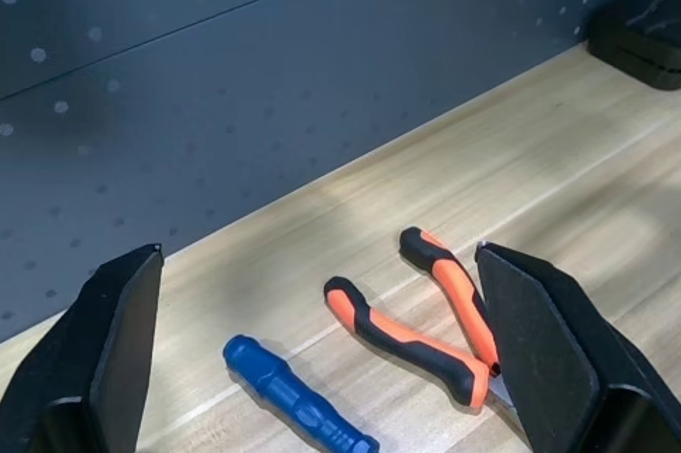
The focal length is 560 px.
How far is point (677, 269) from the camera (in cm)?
31.3
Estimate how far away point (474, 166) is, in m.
0.37
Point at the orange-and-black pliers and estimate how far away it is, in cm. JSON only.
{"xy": [468, 375], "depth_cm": 25.5}
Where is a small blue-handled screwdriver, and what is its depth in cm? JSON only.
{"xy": [263, 368], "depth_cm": 26.1}
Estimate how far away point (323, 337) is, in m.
0.29
